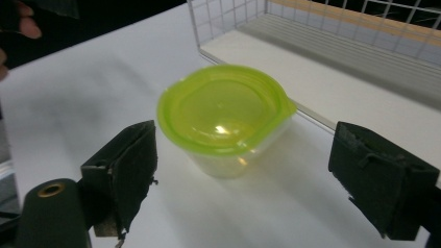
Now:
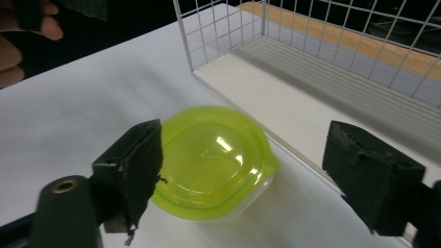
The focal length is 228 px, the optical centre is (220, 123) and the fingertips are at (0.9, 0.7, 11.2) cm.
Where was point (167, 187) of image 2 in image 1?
[182, 129]
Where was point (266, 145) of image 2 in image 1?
[282, 93]
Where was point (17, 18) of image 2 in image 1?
out of view
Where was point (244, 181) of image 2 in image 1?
[261, 126]
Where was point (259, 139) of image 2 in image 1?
[274, 89]
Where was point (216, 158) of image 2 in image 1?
[230, 110]
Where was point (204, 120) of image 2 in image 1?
[218, 78]
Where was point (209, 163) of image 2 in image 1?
[223, 113]
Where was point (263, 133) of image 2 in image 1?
[277, 85]
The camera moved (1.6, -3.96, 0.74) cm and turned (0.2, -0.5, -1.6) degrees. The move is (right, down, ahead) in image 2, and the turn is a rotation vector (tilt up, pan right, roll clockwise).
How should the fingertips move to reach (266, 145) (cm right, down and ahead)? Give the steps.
In image 1: (282, 93)
Lens distortion: small
With the camera's turn undone = (282, 93) rotated by (-0.2, 0.5, 1.6) degrees = (285, 96)
Shift in y = 96 - 145 = -49 px
Pixels from centre = 96 - 123 = -27 px
Depth = (focal length · move down - pixels from centre · move ahead) / shift = (228 · (-3.96) - (-27) · 0.74) / (-49) = (-902.88 - (-19.98)) / (-49) = -882.9 / (-49) = 18.0 cm
Right of the camera = (x - centre x) · depth / focal length = (266 - 220) · 18.0 / 228 = 3.6 cm
Down from the camera = (y - centre y) · depth / focal length = (145 - 123) · 18.0 / 228 = 1.7 cm
Offset = (right, down, depth) - fingertips = (3.6, 1.7, 18.0) - (0.9, 0.7, 11.2) = (2.7, 1.0, 6.8) cm
Between the fingers? no
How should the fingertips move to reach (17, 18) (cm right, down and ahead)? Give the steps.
In image 1: out of view, so can't triangulate
Estimated depth ≈ 17.6 cm
Right of the camera ≈ -15.9 cm
Down from the camera ≈ -8.2 cm
Offset = (right, down, depth) - fingertips = (-15.9, -8.2, 17.6) - (0.9, 0.7, 11.2) = (-16.8, -8.9, 6.4) cm
Between the fingers? no
